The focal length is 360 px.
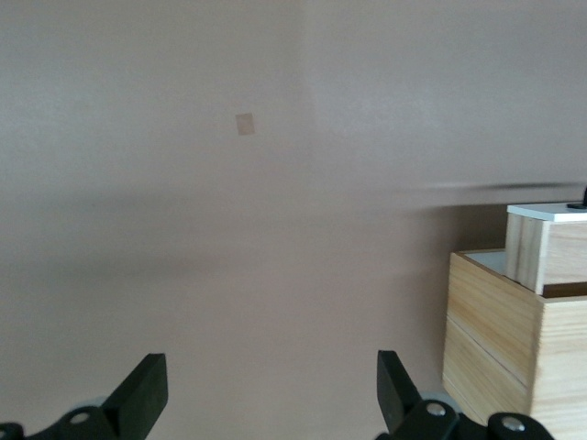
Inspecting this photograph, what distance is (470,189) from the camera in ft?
1.875

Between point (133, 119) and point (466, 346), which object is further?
point (466, 346)

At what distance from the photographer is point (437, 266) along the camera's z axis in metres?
0.597

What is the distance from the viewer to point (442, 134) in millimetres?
547

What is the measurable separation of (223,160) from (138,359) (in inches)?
14.08

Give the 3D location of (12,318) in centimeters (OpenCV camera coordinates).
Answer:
(-44.2, 14.7, 54.8)

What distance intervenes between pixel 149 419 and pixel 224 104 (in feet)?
1.474

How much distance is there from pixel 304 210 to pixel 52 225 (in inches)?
14.82

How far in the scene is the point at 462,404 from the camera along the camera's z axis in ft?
1.871

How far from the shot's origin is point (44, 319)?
554 millimetres

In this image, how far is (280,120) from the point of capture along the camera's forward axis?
0.519 m

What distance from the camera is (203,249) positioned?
0.553 m

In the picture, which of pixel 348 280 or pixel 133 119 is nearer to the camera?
pixel 133 119

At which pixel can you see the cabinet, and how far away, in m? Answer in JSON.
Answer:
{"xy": [501, 340], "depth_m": 0.471}

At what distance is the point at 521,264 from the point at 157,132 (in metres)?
0.524

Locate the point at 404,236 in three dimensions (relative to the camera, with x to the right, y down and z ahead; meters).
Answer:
(0.175, 0.021, 0.579)

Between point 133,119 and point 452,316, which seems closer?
point 133,119

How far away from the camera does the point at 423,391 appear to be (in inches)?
25.51
